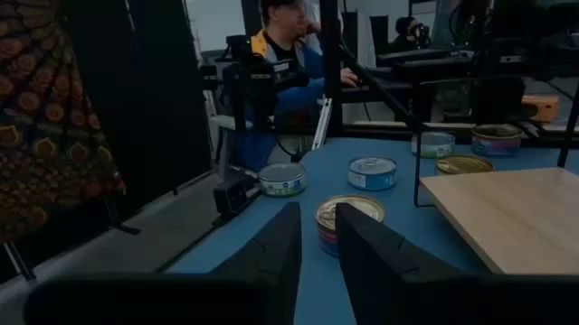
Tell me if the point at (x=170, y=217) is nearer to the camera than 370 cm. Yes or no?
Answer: yes
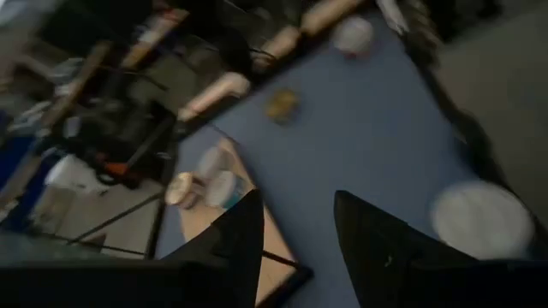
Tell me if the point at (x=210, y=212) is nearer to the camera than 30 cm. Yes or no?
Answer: no
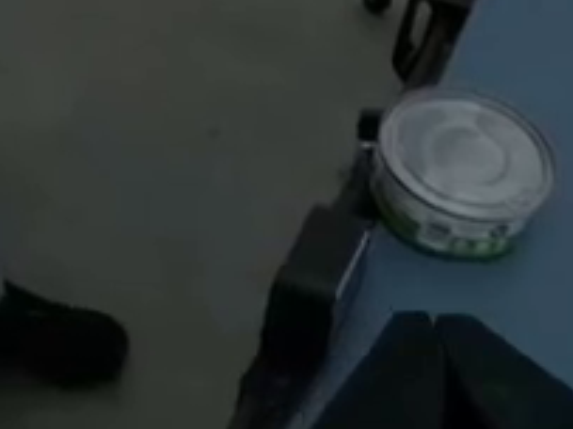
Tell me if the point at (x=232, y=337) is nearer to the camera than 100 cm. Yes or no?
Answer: no
